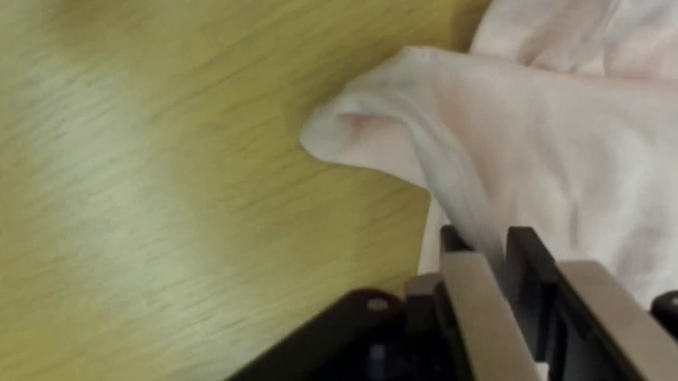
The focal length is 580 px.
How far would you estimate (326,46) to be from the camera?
184 millimetres

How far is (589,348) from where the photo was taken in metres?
0.111

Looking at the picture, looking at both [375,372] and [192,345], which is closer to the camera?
[375,372]

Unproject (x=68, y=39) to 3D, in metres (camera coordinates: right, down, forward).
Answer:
(-0.087, -0.049, 0.195)

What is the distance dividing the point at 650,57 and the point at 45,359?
0.246 metres

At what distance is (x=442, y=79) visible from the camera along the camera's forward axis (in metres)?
0.171

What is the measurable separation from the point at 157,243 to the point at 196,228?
0.054ft

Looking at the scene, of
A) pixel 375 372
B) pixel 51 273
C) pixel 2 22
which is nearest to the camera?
pixel 375 372

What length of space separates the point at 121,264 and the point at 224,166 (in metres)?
0.057

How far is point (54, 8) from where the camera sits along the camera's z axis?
193 millimetres

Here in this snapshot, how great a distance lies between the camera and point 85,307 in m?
0.231

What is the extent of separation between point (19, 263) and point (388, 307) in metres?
0.169

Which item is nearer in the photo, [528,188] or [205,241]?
[528,188]

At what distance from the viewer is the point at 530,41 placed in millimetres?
169

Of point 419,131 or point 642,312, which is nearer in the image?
point 642,312

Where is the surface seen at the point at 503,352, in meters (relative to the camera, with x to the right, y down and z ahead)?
(0.027, 0.027, 0.095)

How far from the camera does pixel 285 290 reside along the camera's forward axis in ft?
0.711

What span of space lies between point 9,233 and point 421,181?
0.153 metres

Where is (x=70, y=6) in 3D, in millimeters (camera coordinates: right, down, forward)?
(-85, -59, 192)

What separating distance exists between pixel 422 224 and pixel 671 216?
0.257ft

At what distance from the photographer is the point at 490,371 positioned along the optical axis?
3.53 inches

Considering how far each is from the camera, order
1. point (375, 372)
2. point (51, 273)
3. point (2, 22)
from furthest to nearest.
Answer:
1. point (51, 273)
2. point (2, 22)
3. point (375, 372)

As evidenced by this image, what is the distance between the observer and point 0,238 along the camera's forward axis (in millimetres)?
225
